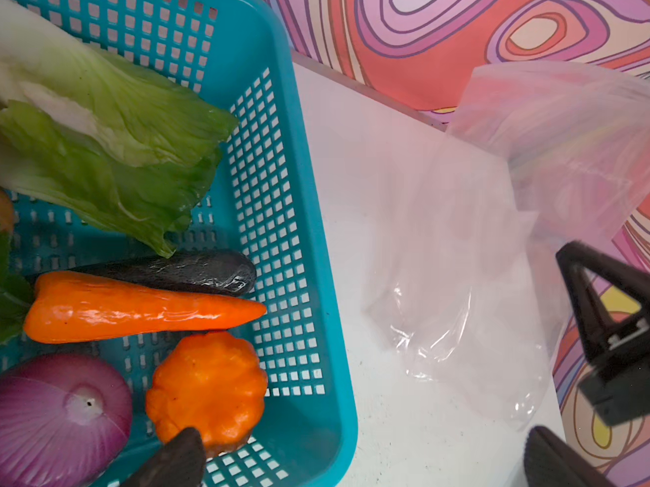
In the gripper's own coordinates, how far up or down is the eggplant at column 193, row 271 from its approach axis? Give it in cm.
The up/down offset of the eggplant at column 193, row 271 from the tool axis, in the gripper frame, is 3 cm down.

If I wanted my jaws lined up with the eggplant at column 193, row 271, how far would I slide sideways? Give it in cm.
Probably 13 cm to the left.

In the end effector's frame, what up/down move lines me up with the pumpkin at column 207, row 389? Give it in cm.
The gripper's vertical error to the pumpkin at column 207, row 389, expressed in its own frame, is 8 cm down.

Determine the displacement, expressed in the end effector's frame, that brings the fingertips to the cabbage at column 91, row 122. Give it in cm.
The TCP reaches the cabbage at column 91, row 122 after a tool-frame translation of 15 cm to the left, 7 cm up and 14 cm forward.

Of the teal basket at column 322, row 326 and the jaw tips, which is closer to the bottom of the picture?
The jaw tips are closer to the bottom edge than the teal basket at column 322, row 326.

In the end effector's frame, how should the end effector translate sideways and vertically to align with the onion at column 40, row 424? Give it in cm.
In the gripper's frame, pointing the fingers straight at the onion at column 40, row 424 calls for a shift of 16 cm to the left and 6 cm down.

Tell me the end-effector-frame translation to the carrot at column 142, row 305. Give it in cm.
In the gripper frame, the offset from the fingertips to the carrot at column 142, row 305 is 14 cm to the left, 3 cm down and 11 cm forward.

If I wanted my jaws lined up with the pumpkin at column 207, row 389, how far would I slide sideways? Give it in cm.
Probably 10 cm to the left.

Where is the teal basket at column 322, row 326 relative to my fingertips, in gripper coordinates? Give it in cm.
It's 3 cm to the left, 6 cm down and 13 cm forward.

